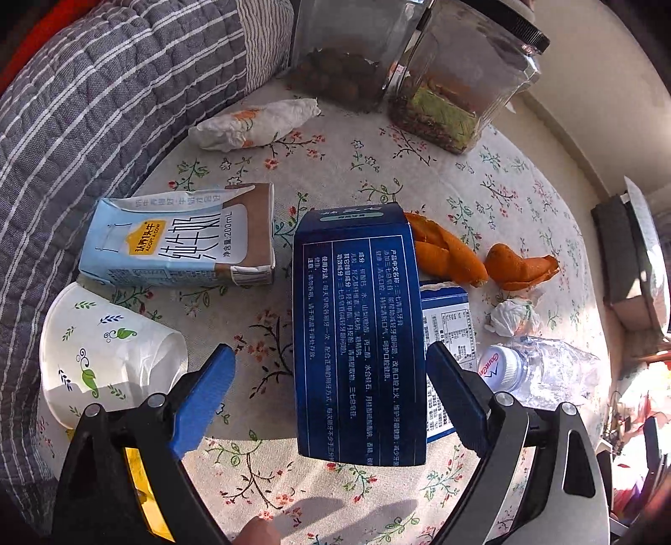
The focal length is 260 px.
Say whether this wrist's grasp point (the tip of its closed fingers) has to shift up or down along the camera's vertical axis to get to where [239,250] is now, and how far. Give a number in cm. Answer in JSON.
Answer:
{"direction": "up", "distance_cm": 4.8}

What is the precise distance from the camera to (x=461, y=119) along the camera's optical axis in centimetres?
18.5

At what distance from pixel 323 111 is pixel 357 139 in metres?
0.04

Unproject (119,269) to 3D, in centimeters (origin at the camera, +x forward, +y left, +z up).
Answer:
(10.3, 11.2, 0.4)

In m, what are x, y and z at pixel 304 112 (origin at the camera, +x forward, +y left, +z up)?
(0.163, 0.020, 0.122)

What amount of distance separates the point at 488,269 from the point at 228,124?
224 mm

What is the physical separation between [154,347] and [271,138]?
0.500 ft

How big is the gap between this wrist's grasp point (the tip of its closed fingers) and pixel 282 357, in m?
0.03

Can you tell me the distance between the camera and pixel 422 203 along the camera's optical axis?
18.9 cm

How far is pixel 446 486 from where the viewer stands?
0.14 meters

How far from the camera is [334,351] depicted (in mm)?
105

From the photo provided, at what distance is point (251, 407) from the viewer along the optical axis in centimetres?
13.1

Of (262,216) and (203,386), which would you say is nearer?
(203,386)

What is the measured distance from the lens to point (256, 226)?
0.406ft

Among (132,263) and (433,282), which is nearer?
(132,263)

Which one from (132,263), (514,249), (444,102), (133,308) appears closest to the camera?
(132,263)

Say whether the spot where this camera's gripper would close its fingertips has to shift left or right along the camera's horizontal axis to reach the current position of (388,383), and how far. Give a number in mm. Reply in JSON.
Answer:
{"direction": "right", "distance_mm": 23}

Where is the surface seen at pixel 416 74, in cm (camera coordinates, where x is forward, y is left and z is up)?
(16.6, -7.5, 17.9)

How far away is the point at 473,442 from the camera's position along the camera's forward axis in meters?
0.06

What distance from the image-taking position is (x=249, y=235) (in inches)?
4.85

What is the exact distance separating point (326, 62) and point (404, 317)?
223mm

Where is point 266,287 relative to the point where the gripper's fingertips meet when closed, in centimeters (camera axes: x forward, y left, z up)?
(2.1, 3.8, 2.9)

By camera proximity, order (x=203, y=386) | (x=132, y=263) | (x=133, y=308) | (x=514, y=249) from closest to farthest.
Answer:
(x=203, y=386)
(x=132, y=263)
(x=133, y=308)
(x=514, y=249)

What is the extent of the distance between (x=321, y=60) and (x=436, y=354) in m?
0.24

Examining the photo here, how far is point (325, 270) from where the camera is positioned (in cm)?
11.5

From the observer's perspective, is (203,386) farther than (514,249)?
No
